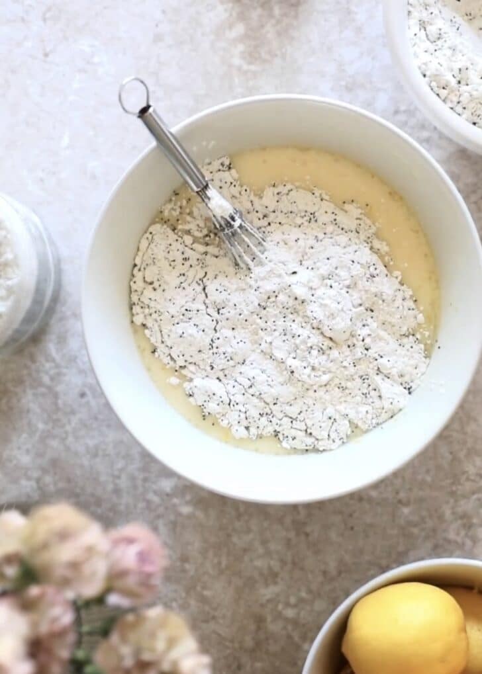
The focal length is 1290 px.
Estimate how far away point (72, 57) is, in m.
0.919
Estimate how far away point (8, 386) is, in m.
0.910
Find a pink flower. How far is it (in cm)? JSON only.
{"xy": [67, 550], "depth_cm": 54.2}
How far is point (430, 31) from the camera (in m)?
0.850
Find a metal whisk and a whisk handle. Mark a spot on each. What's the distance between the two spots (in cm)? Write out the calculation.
Metal whisk: pixel (200, 185), depth ≈ 81.4 cm
Whisk handle: pixel (167, 141), depth ≈ 79.1 cm
Gap across the image ≈ 3.1 cm
Depth gap = 81.4 − 79.1 = 2.3 cm
Total distance = √(gap across the image² + depth gap²) = √(3.1² + 2.3²) = 3.9 cm
